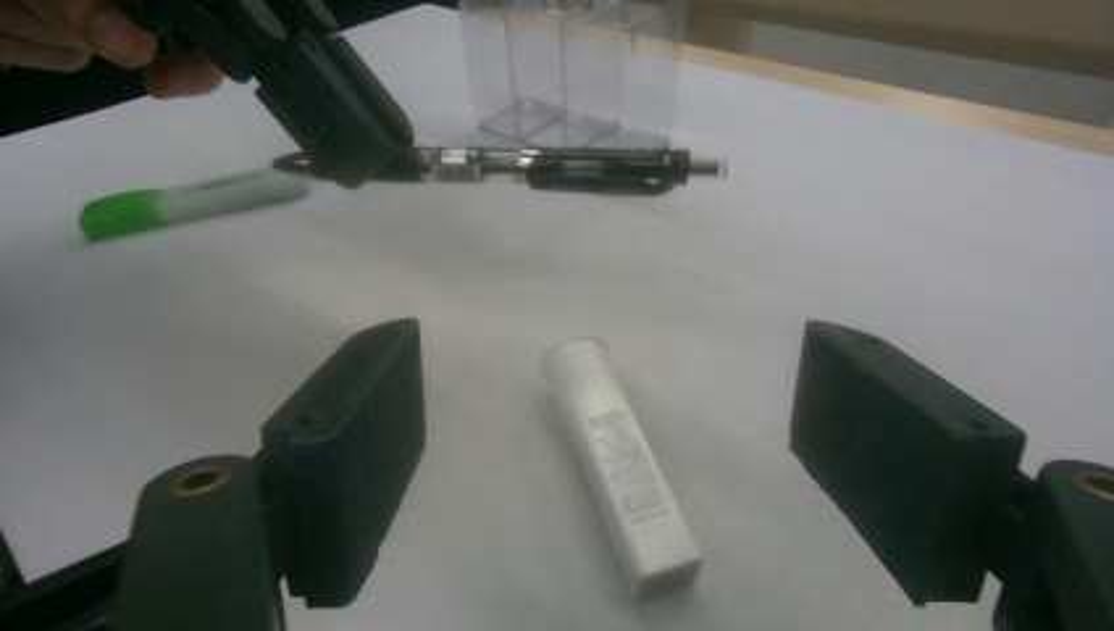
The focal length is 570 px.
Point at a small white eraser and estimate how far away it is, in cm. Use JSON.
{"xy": [647, 527], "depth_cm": 16.1}
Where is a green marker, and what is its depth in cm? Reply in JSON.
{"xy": [132, 211], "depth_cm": 31.7}
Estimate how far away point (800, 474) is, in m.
0.196
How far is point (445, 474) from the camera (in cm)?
20.1
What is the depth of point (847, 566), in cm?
17.2
